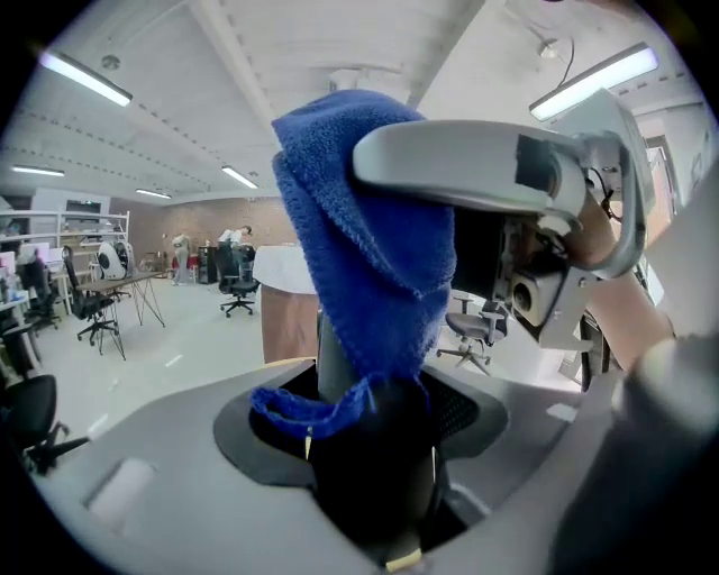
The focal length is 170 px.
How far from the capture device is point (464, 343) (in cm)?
155.4

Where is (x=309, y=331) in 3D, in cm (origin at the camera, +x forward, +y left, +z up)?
(95.1, 31.0, -29.4)

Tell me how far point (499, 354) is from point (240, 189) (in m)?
6.089

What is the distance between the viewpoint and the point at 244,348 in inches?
61.34

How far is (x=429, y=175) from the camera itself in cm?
5.1

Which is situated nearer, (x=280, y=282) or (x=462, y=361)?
(x=280, y=282)

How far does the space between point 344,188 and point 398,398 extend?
107 millimetres

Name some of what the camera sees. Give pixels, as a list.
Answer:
- cloth (370, 247)

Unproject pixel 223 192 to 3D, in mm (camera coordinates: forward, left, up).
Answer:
(3425, 3684, 2372)

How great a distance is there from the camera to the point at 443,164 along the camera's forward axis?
0.048m

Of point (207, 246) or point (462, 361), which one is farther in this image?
point (207, 246)

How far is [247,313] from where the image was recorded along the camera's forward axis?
231.8 cm

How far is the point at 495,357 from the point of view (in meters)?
1.548

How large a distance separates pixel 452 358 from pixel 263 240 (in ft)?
14.871

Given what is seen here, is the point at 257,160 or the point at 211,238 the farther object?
the point at 211,238

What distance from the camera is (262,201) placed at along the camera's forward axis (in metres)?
3.736

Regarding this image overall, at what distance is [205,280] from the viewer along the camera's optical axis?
3489mm

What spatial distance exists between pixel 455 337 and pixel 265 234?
459.5 centimetres
